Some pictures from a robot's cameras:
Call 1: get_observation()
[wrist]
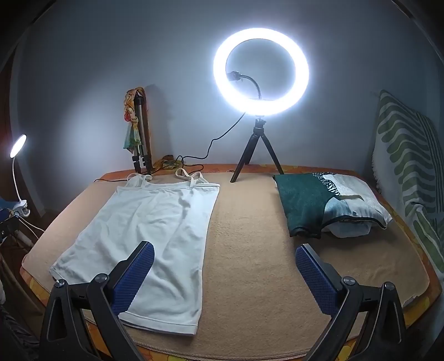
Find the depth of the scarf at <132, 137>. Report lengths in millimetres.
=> 523 mm
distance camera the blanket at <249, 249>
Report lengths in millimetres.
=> 281 mm
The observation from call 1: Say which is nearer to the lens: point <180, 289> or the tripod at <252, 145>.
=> point <180, 289>
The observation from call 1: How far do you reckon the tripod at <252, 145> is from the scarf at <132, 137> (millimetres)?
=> 413 mm
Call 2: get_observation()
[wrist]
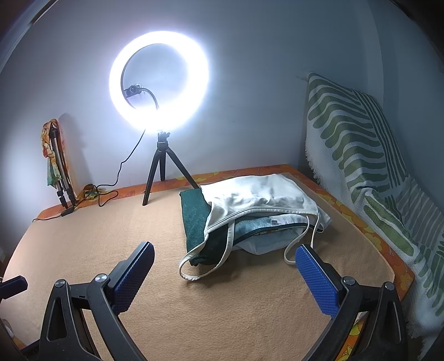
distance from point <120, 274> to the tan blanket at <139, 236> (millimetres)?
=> 309 mm
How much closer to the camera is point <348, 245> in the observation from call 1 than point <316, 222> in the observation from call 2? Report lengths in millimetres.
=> 60 mm
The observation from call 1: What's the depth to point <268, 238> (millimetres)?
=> 296 mm
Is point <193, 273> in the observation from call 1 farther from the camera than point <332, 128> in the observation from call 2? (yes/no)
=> no
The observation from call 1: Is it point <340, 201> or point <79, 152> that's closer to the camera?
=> point <340, 201>
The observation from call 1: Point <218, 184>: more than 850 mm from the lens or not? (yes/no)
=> no
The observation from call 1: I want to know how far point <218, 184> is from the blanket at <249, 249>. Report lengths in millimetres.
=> 222 mm
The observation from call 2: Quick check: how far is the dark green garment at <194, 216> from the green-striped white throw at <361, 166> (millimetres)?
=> 536 mm
